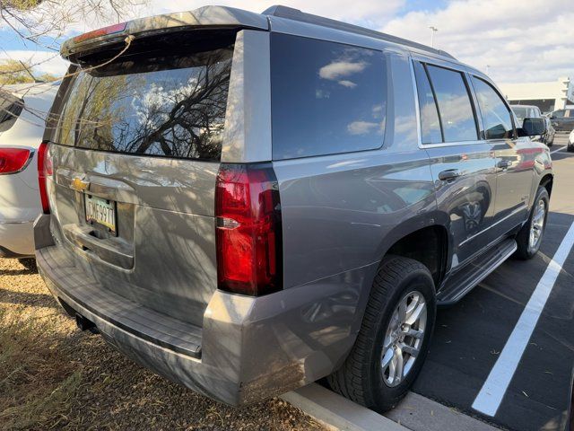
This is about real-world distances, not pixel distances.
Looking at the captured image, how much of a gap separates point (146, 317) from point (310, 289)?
0.81 m

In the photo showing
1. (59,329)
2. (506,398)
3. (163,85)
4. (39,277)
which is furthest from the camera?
(39,277)

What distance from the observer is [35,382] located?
265 cm

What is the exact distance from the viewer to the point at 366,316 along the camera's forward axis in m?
2.35

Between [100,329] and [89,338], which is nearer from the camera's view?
[100,329]

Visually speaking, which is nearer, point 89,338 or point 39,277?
point 89,338

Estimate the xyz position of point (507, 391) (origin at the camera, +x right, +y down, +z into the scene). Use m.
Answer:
(1.38, 1.11, 2.85)

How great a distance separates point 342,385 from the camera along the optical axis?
245cm

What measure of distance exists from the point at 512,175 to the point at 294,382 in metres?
3.05

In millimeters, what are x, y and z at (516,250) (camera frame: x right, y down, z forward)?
(2493, 376, 4941)

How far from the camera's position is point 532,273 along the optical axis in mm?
4867

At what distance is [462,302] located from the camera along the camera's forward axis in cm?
414

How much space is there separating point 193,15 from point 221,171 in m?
0.68

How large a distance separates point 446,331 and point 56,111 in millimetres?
3305

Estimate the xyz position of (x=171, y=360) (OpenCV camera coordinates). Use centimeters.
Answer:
(-50, 62, 196)

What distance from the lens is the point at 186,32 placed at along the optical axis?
198cm

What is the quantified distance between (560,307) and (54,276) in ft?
13.3

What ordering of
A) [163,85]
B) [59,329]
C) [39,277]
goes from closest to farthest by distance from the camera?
1. [163,85]
2. [59,329]
3. [39,277]

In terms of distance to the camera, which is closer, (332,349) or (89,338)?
(332,349)

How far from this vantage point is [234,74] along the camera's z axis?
5.97 ft

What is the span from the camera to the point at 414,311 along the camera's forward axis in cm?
279

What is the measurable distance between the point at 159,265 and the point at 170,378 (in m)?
0.51

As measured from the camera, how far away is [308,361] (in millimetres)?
2064
